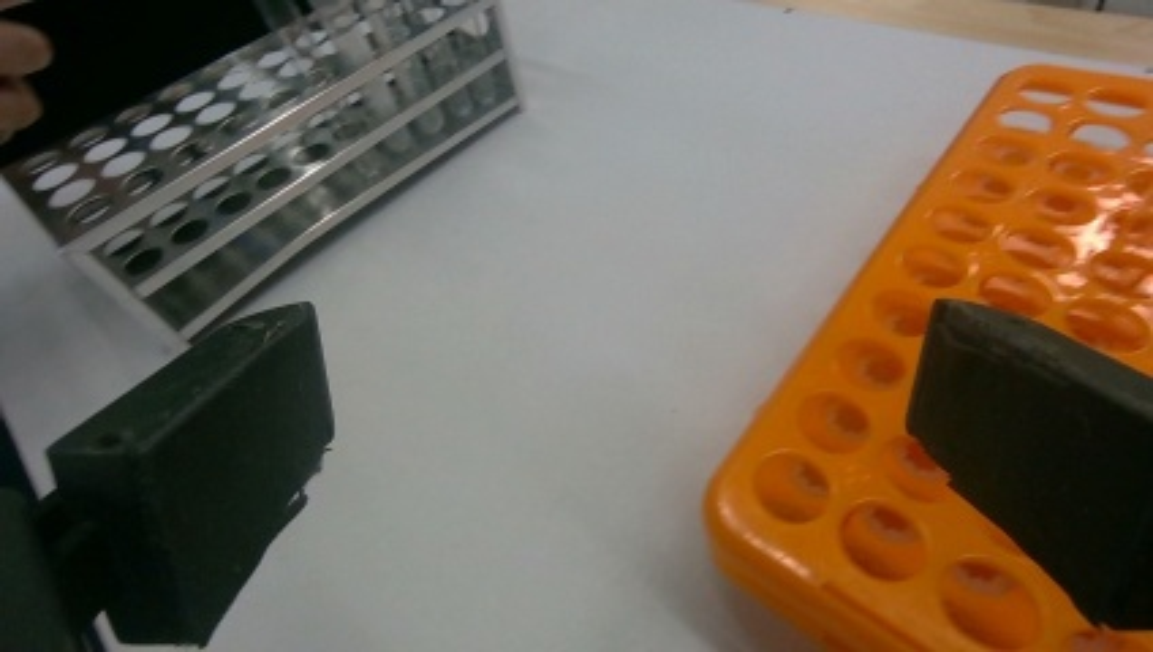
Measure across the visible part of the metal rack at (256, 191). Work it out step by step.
Physical size ≈ 23.6 cm
Edge pixels: (77, 264), (503, 47)
Apparent size = √((503 - 77)² + (264 - 47)²) = 478 px
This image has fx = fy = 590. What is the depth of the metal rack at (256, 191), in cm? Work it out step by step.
Depth = focal length · physical size / apparent size = 590 · 23.6 / 478 = 29.1 cm
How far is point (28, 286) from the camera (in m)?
0.345
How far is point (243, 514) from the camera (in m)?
0.066
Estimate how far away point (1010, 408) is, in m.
0.069
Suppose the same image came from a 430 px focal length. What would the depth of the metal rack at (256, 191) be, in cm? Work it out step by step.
Depth = focal length · physical size / apparent size = 430 · 23.6 / 478 = 21.2 cm
